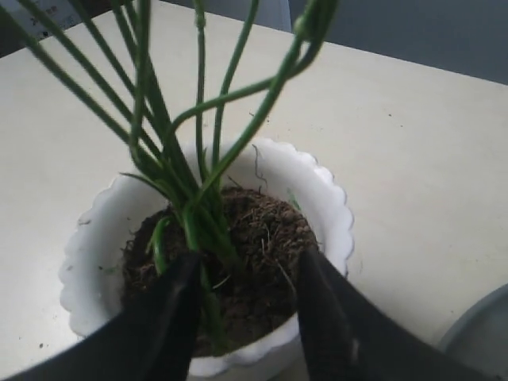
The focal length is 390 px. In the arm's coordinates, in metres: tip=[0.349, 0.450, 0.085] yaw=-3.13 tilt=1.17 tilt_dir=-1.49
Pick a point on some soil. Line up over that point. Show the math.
Soil: at (262, 238)
Spot straight below the gripper: below the picture
Offset right in the picture ≈ -0.003 m
Offset up in the picture ≈ 0.054 m
Picture right, in the arm's axes = (cos(yaw), sin(yaw)) = (cos(-3.13), sin(-3.13)) = (-1.000, -0.012)
Picture up, in the arm's axes = (-sin(yaw), cos(yaw)) = (0.012, -1.000)
Move = offset right * picture right + offset up * picture up = -0.003 * (-1.000, -0.012) + 0.054 * (0.012, -1.000) = (0.004, -0.054) m
Target = tip + move = (0.349, 0.450) + (0.004, -0.054) = (0.353, 0.396) m
Length of the move = sqrt(0.004^2 + (-0.054)^2) = 0.054 m
Lined up already (within 0.02 m)? 0.054 >= 0.02, so no
